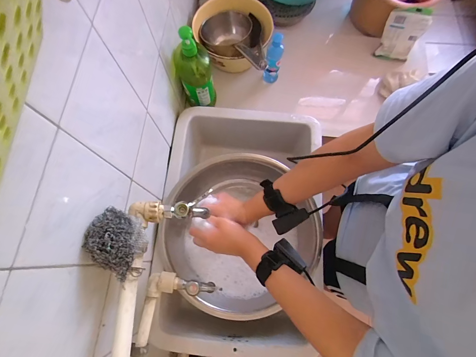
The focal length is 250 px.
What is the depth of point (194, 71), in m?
0.619
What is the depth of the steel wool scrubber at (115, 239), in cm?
35.4
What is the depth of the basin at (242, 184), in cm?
61.8
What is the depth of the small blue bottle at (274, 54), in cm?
74.0
